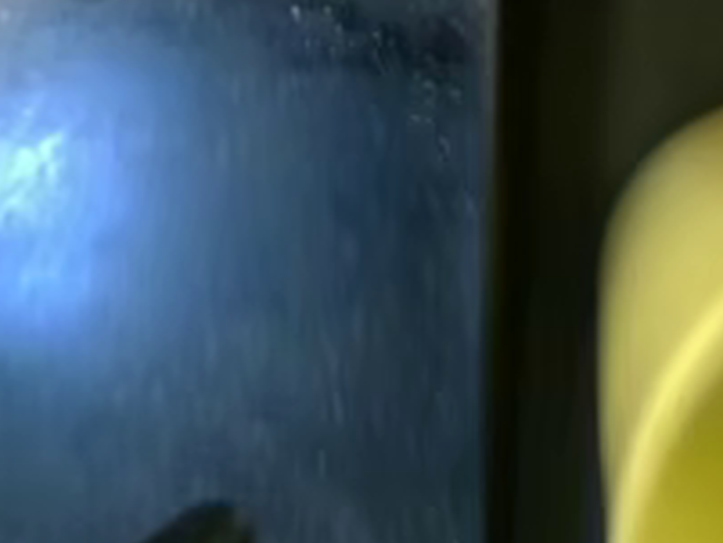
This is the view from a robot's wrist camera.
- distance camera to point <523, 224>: 18.4 cm
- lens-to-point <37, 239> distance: 18.7 cm
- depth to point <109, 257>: 18.7 cm
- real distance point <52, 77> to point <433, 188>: 6.0 cm
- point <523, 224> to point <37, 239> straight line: 7.5 cm
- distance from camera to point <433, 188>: 18.3 cm
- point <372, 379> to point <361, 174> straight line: 3.4 cm
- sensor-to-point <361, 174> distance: 18.3 cm
